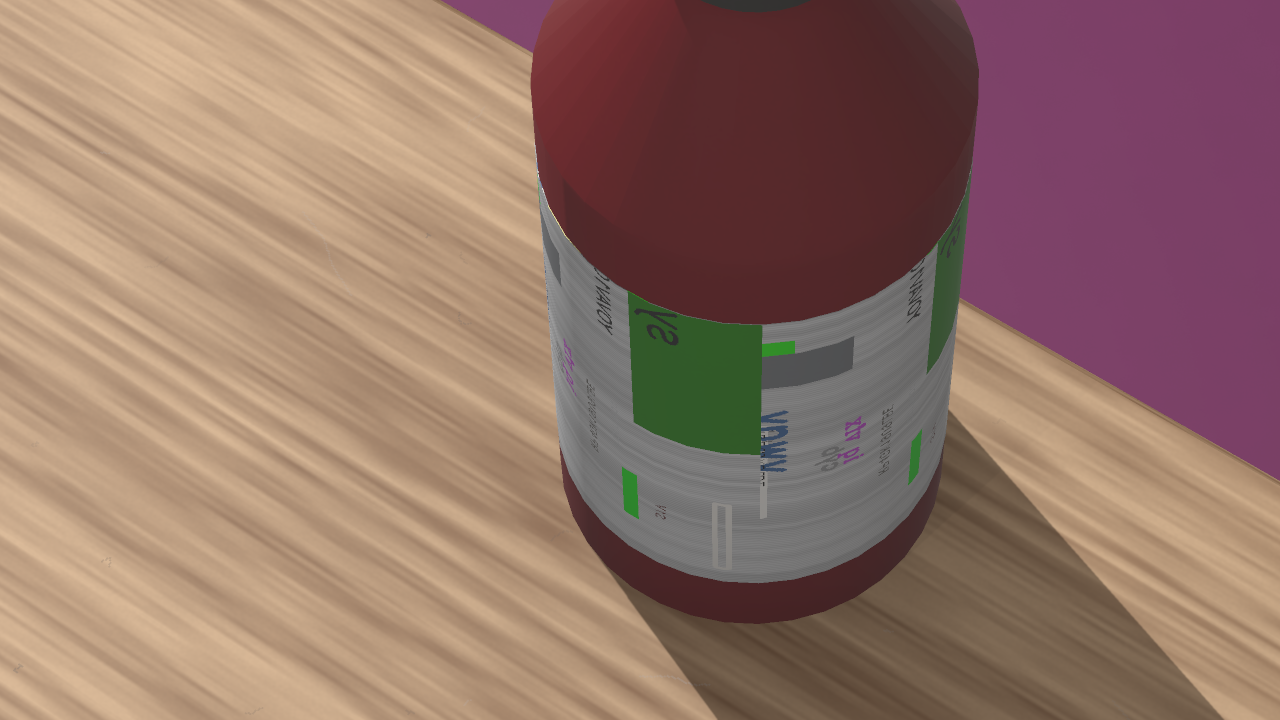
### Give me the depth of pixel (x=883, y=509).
23.9 inches.

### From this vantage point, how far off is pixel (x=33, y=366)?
25.7 inches.

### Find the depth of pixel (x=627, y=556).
24.4 inches.

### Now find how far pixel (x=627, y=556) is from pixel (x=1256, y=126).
38.7 inches.

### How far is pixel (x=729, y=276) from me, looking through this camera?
20.9 inches.

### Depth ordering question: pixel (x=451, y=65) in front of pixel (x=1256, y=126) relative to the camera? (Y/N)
Y.

